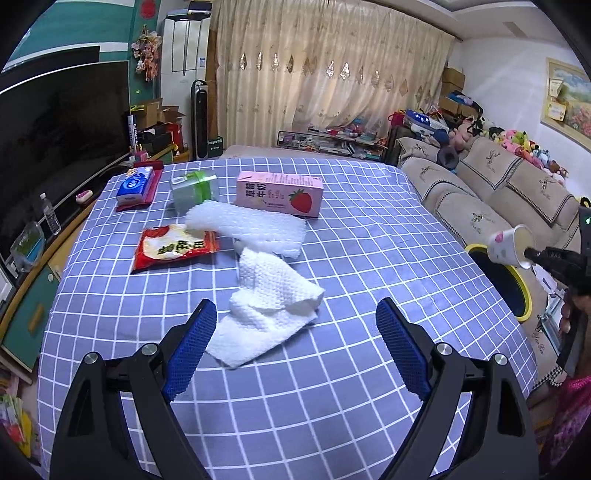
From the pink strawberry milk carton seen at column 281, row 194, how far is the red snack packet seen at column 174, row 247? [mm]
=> 156 millimetres.
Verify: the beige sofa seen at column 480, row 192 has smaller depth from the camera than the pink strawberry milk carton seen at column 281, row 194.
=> No.
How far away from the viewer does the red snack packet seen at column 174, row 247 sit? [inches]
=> 8.8 inches.
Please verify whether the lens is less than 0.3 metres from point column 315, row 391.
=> Yes.
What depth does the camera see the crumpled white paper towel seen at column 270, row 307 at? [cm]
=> 18.6 centimetres.
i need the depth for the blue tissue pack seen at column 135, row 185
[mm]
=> 295 millimetres.
